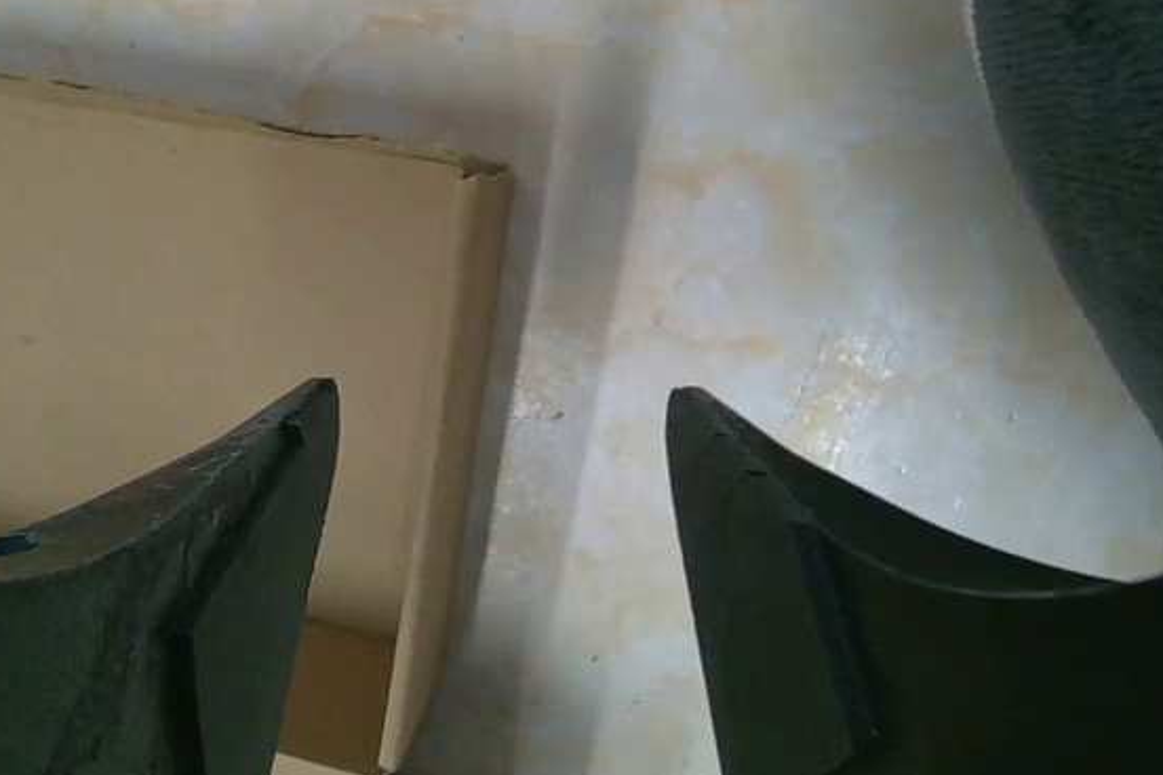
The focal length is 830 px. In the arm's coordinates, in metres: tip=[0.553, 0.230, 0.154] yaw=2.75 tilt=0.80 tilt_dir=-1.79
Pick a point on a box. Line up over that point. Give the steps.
Box: at (89, 279)
Going straight down, the gripper lands at: (566, 316)
Offset right in the picture ~ -0.179 m
Offset up in the picture ~ 0.009 m
Picture right, in the arm's axes = (cos(yaw), sin(yaw)) = (cos(2.75), sin(2.75)) = (-0.924, 0.382)
Picture up, in the arm's axes = (-sin(yaw), cos(yaw)) = (-0.382, -0.924)
Move = offset right * picture right + offset up * picture up = -0.179 * (-0.924, 0.382) + 0.009 * (-0.382, -0.924) = (0.162, -0.077) m
New position = tip + move = (0.553, 0.230) + (0.162, -0.077) = (0.715, 0.153) m
Distance to move = sqrt(0.162**2 + (-0.077)**2) = 0.179 m
Lined up to begin with (within 0.02 m)? 0.179 >= 0.02, so no
